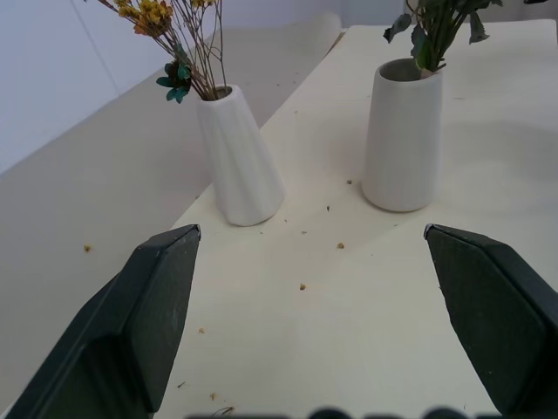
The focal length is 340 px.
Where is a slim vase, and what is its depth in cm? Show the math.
Location: (248, 187)
Edge pixels: (210, 167), (266, 144)
Apparent size = √((266 − 210)² + (167 − 144)²) = 61 px
Actual size ≈ 6.2 cm
Depth = focal length × actual size / apparent size = 340 × 6.2 / 61 = 34.6 cm
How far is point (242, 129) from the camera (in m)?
0.322
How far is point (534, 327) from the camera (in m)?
0.061
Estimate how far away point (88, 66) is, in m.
0.661
